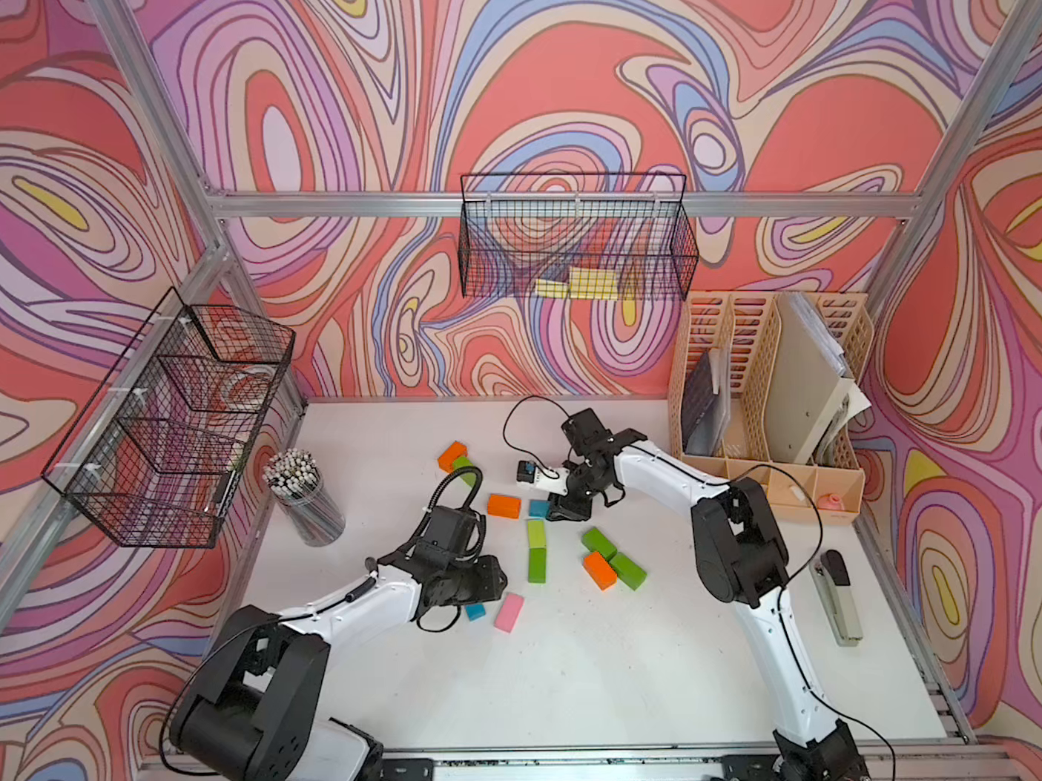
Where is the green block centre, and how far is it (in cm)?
(536, 559), 97.3 cm
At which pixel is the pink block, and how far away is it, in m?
(510, 606), 0.921 m
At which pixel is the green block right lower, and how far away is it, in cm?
(631, 574), 95.4 cm
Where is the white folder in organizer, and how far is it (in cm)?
(811, 393), 88.3 cm
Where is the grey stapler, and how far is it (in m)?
(831, 572), 0.913 m
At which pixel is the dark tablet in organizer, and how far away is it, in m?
(705, 420), 1.055 m
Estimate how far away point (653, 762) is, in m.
0.79
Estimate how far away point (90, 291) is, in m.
0.69
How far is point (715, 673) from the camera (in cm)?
86.1
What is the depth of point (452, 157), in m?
0.88
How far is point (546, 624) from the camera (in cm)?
90.6
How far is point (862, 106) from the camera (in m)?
0.83
